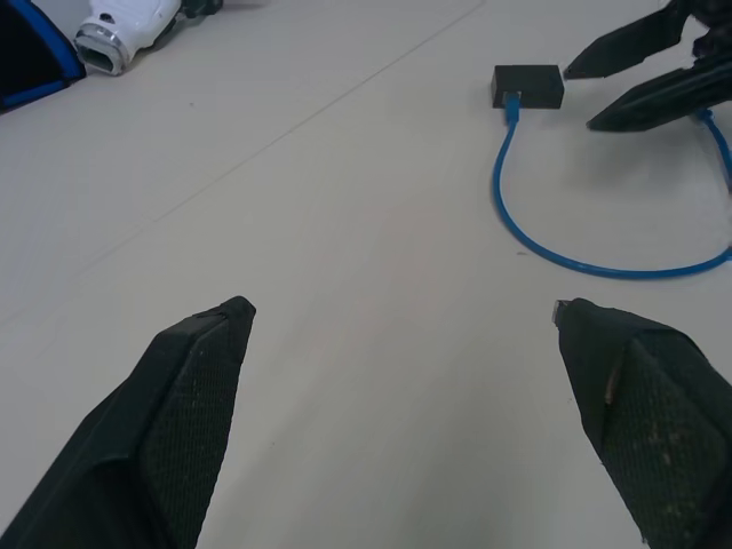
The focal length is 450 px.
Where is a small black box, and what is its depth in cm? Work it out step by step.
Position in the image: (526, 85)
Endpoints: (491, 87), (563, 87)
Span in pixels = 563 - 491 = 72 px
Physical span: about 5.2 cm
Distance from the camera = focal length * physical span / span in pixels = 450 * 5.2 / 72 = 32.5 cm
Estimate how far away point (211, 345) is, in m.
0.078
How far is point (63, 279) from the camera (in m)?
0.275
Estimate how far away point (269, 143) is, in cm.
35.1
